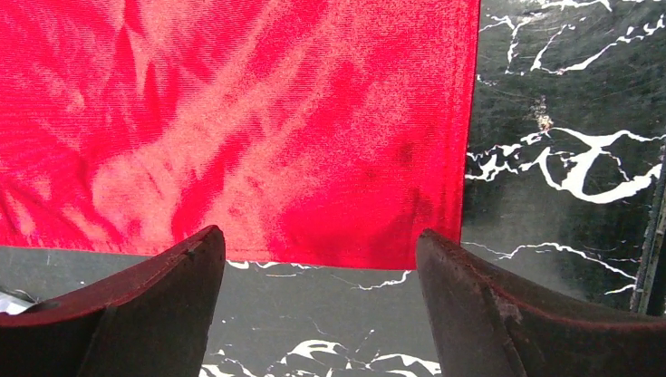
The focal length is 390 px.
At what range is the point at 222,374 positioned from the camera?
232mm

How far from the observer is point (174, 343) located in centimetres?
10.0

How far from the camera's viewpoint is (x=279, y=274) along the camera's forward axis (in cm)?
18.9

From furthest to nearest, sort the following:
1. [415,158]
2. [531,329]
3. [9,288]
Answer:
[9,288] > [415,158] > [531,329]

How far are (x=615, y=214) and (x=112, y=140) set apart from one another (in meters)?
0.21

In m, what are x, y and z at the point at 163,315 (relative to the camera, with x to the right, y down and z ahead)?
(-0.041, 0.031, 0.093)

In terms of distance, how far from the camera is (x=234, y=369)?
8.93 inches

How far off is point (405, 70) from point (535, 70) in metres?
0.04

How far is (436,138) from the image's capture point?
0.468 ft

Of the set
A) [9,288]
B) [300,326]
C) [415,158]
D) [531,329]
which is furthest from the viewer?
[9,288]

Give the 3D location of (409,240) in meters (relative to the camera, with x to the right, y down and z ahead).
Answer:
(0.031, 0.021, 0.162)

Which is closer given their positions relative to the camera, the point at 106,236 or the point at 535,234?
the point at 535,234

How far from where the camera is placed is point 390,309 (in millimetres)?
181

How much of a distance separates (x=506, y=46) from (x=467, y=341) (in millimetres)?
91

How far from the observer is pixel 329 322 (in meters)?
0.19

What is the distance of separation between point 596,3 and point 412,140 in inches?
2.68

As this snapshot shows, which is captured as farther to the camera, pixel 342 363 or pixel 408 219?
pixel 342 363

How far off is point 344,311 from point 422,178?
78mm

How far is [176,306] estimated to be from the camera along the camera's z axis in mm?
101

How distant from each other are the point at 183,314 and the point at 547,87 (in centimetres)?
13.2

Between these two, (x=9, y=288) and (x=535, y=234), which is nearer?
(x=535, y=234)

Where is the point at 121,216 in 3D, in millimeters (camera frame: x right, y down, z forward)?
(-108, 14, 197)

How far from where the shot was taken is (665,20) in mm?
114
